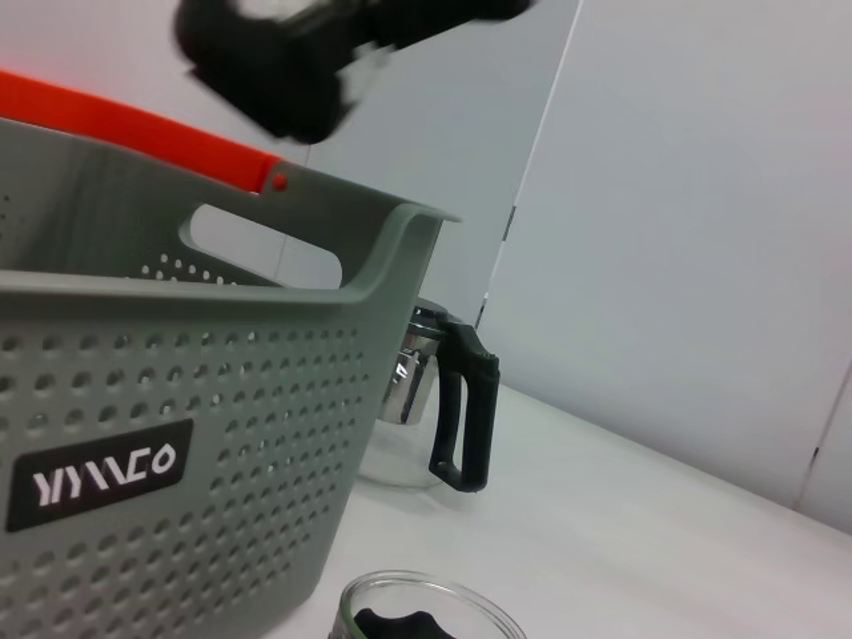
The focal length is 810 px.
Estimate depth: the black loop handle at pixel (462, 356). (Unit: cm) 52.6 centimetres
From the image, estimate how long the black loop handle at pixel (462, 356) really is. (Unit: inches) 4.2 inches
